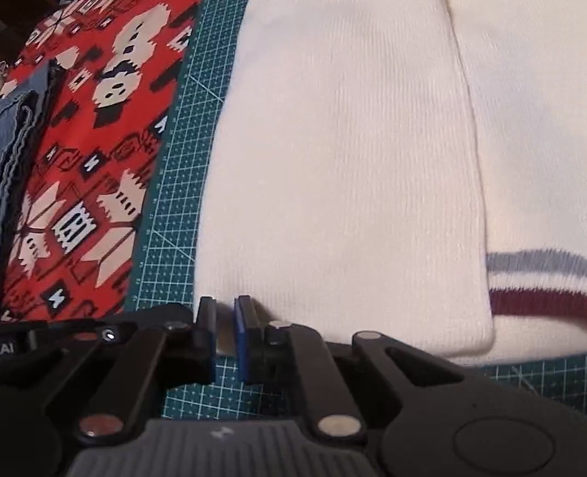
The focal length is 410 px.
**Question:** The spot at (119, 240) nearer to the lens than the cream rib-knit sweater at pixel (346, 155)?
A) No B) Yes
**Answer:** A

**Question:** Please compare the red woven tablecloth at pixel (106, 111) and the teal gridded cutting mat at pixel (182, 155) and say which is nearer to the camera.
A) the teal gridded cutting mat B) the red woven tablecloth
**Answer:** A

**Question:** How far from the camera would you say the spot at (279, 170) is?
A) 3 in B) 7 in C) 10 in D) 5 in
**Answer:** B

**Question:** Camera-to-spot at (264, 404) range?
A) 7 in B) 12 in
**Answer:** A

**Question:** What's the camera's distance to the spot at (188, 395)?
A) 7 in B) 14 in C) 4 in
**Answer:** A

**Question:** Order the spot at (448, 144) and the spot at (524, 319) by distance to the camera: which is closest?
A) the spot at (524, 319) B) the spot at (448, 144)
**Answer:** A

